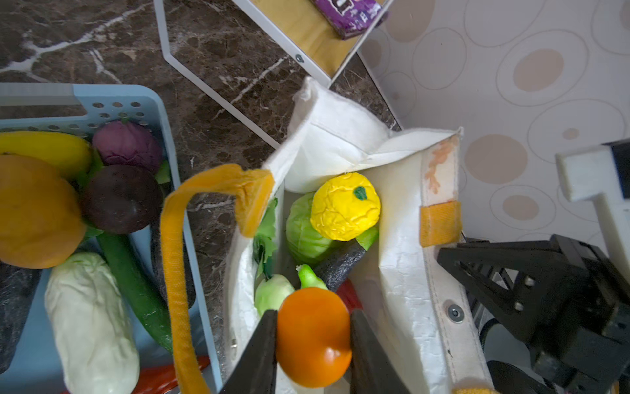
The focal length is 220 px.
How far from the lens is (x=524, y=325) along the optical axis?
0.545ft

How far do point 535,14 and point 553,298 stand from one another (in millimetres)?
404

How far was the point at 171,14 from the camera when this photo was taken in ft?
1.09

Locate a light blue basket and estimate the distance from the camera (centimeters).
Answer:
(160, 112), 22.1 centimeters

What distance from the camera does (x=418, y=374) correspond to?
0.20 meters

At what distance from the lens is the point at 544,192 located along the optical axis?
42.2cm

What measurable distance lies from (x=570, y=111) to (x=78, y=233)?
0.66m

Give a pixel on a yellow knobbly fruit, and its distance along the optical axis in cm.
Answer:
(345, 206), 21.1 cm

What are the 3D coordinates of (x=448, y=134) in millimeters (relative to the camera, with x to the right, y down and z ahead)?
(118, -51, 190)

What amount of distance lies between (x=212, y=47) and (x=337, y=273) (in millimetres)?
368

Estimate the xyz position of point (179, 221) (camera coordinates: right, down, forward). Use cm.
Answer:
(-11.8, 2.0, 19.7)

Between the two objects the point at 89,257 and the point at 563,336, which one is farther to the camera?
the point at 89,257

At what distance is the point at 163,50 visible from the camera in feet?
0.99

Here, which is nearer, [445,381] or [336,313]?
[336,313]

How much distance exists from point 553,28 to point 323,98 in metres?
0.43

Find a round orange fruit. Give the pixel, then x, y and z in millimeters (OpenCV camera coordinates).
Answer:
(313, 344), at (1, 49, 78)

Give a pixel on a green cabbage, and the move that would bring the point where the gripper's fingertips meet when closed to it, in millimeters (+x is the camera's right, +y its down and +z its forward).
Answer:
(303, 232), offset (-10, -12, 169)

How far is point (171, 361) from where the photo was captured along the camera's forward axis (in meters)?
0.24

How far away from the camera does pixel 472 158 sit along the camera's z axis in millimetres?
487

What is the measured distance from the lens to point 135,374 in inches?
7.72

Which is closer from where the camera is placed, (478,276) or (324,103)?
(324,103)
